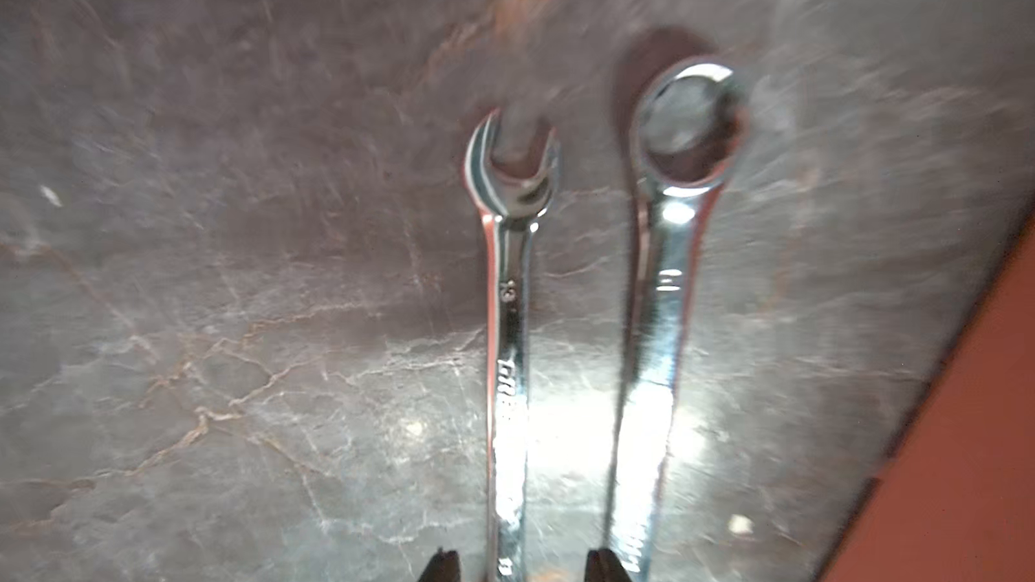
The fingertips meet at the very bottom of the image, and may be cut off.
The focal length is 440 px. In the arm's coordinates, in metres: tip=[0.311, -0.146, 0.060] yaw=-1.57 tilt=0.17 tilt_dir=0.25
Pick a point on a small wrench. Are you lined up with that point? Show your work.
Small wrench: at (510, 370)
Spot straight below the gripper: (529, 442)
Gap right in the picture ≈ -0.006 m
Gap up in the picture ≈ 0.024 m
Picture right, in the arm's axes = (cos(yaw), sin(yaw)) = (cos(-1.57), sin(-1.57)) = (0.001, -1.000)
Picture up, in the arm's axes = (-sin(yaw), cos(yaw)) = (1.000, 0.001)
Move = gap right × picture right + gap up × picture up = -0.006 × (0.001, -1.000) + 0.024 × (1.000, 0.001) = (0.024, 0.006) m
Target = tip + move = (0.311, -0.146) + (0.024, 0.006) = (0.335, -0.140) m
Length of the move = √(0.024² + 0.006²) = 0.025 m
Lined up (within 0.02 m)? 0.025 ≥ 0.02, so no
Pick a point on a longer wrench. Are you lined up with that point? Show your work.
Longer wrench: at (652, 343)
Spot straight below the gripper: (529, 442)
Gap right in the picture ≈ 0.036 m
Gap up in the picture ≈ 0.033 m
Picture right, in the arm's axes = (cos(yaw), sin(yaw)) = (cos(-1.57), sin(-1.57)) = (0.001, -1.000)
Picture up, in the arm's axes = (-sin(yaw), cos(yaw)) = (1.000, 0.001)
Move = gap right × picture right + gap up × picture up = 0.036 × (0.001, -1.000) + 0.033 × (1.000, 0.001) = (0.033, -0.036) m
Target = tip + move = (0.311, -0.146) + (0.033, -0.036) = (0.344, -0.182) m
Length of the move = √(0.033² + (-0.036)²) = 0.049 m
Lined up (within 0.02 m)? 0.049 ≥ 0.02, so no
